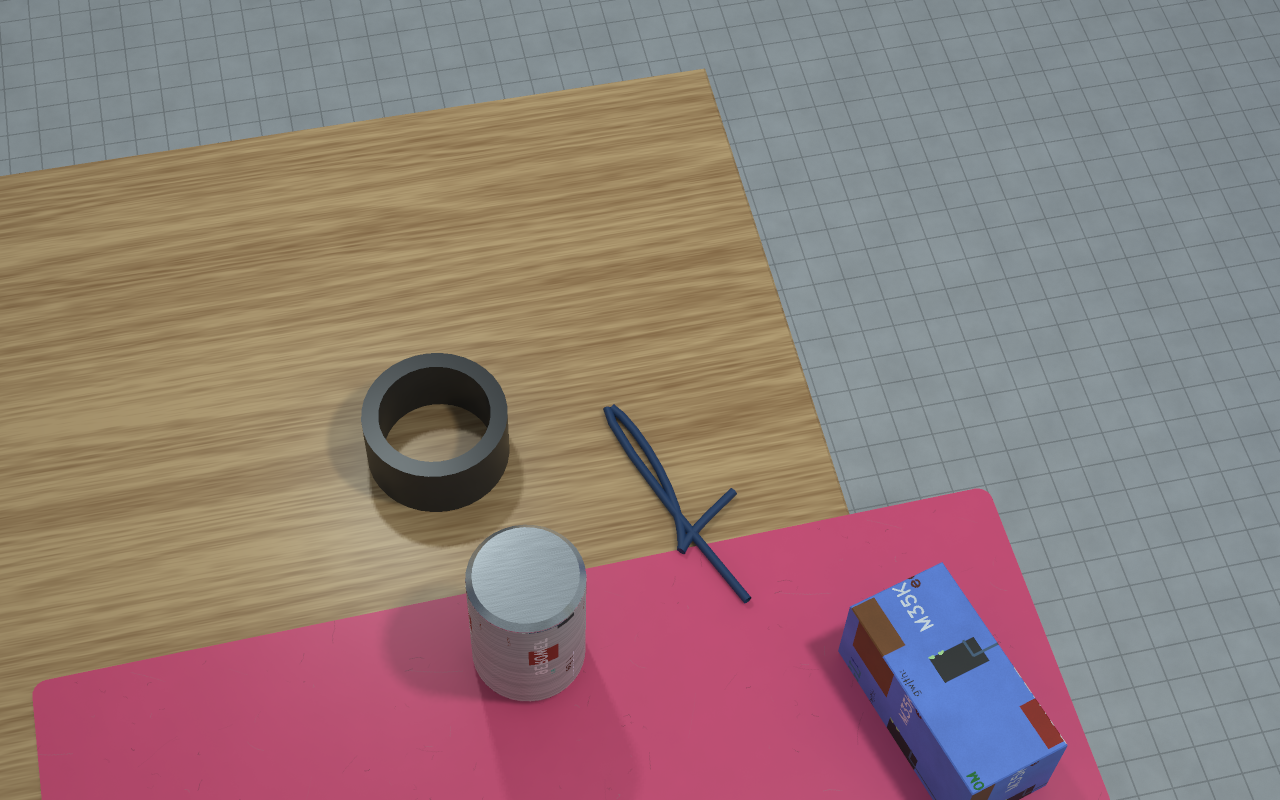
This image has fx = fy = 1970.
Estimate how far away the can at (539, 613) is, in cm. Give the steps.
Real size ~ 7.1 cm
Edge pixels: (468, 613), (585, 613)
Size in pixels = 585 - 468 = 117 px
Depth = focal length * real size / size in pixels = 1970 * 7.1 / 117 = 119.5 cm
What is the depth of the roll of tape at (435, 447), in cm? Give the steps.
Real size ~ 10.9 cm
Edge pixels: (435, 353), (435, 511)
Size in pixels = 511 - 353 = 158 px
Depth = focal length * real size / size in pixels = 1970 * 10.9 / 158 = 135.9 cm
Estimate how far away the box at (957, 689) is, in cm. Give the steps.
Real size ~ 9.0 cm
Edge pixels: (891, 733), (1006, 657)
Size in pixels = sqrt((1006 - 891)**2 + (733 - 657)**2) = 138 px
Depth = focal length * real size / size in pixels = 1970 * 9.0 / 138 = 128.5 cm
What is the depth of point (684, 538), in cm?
133.8
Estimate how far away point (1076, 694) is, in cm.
208.7
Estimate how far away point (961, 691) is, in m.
1.217
